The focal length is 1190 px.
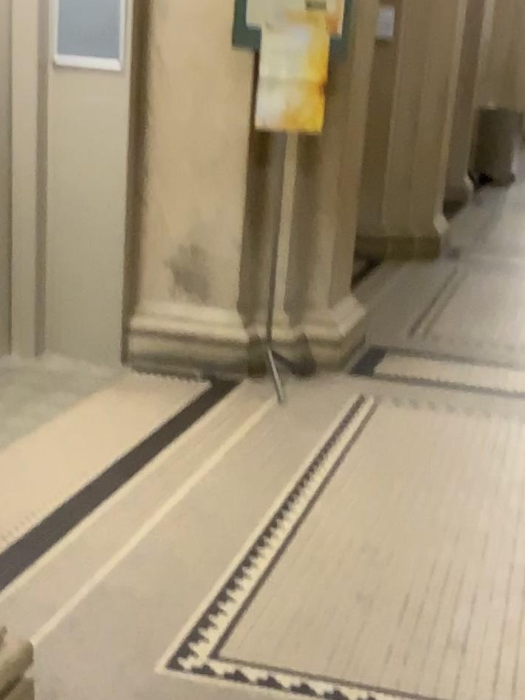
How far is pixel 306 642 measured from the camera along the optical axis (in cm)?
292

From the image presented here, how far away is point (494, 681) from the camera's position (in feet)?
9.15

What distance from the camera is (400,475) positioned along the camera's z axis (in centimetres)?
418

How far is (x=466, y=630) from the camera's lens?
3037mm

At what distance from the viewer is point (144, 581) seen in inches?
126
